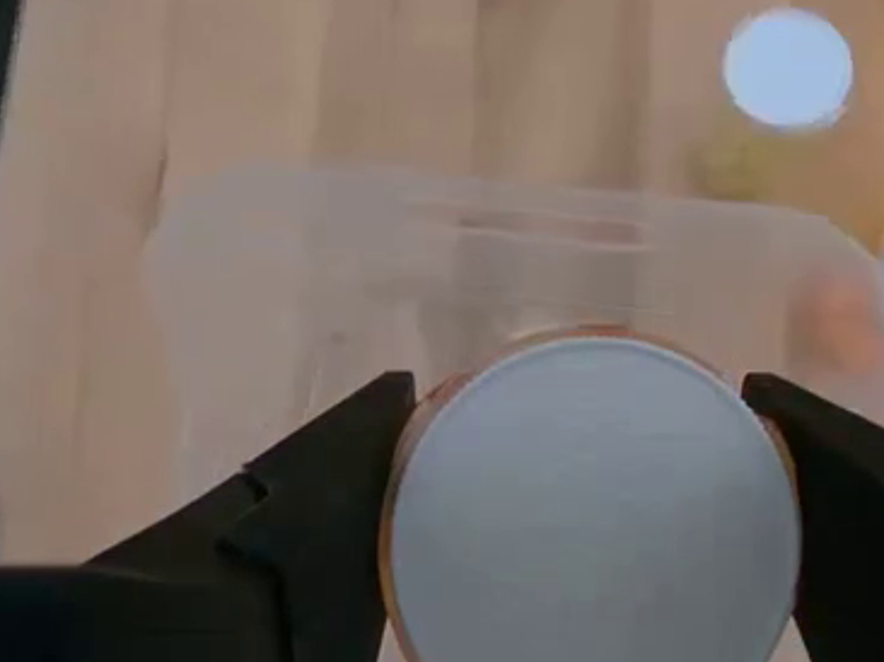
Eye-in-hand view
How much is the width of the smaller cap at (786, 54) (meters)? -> ~0.026m
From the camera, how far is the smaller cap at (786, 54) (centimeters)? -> ~16.3cm
